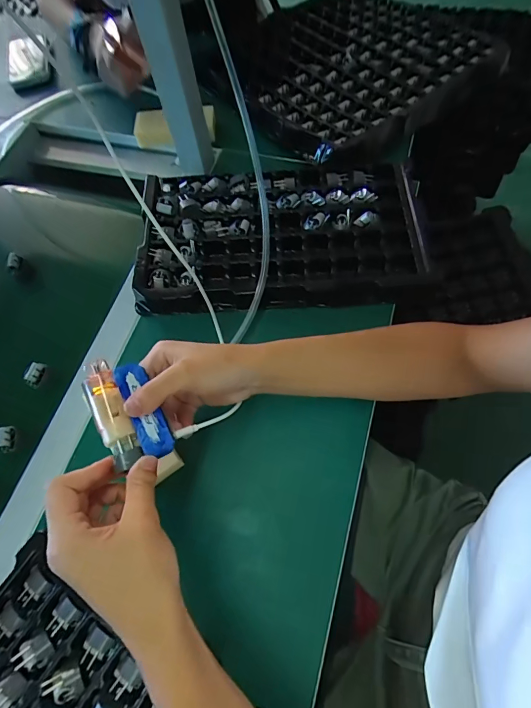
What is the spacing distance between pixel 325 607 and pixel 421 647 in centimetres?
11.1

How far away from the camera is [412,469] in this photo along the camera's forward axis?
21.55 inches

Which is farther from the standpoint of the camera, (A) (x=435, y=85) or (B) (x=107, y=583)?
(A) (x=435, y=85)

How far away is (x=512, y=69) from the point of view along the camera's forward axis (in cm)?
60.9

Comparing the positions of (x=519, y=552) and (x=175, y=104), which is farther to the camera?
(x=175, y=104)

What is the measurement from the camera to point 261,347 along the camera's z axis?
1.158 feet

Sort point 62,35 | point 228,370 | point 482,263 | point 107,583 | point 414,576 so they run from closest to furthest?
point 107,583, point 228,370, point 414,576, point 482,263, point 62,35

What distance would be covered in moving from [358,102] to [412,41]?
0.572 feet

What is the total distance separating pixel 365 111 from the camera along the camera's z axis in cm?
57.5

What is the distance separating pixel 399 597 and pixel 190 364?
383 millimetres

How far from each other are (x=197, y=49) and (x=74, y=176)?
0.960ft

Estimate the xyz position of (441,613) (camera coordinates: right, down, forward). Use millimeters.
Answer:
(156, 231, 348)

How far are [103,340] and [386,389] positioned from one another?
0.345 meters

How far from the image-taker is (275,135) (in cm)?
58.9

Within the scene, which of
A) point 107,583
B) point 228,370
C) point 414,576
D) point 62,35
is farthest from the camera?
point 62,35

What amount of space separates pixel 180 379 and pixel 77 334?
281 millimetres

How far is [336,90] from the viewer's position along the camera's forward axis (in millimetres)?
615

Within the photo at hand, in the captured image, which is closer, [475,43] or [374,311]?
[374,311]

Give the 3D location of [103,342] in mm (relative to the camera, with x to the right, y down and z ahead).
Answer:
(-205, -15, 493)

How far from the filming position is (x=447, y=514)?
50.3cm

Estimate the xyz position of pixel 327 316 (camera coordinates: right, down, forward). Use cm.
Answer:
(7.7, -4.6, 48.3)

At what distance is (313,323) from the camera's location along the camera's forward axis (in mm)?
490

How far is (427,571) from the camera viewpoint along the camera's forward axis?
448 mm
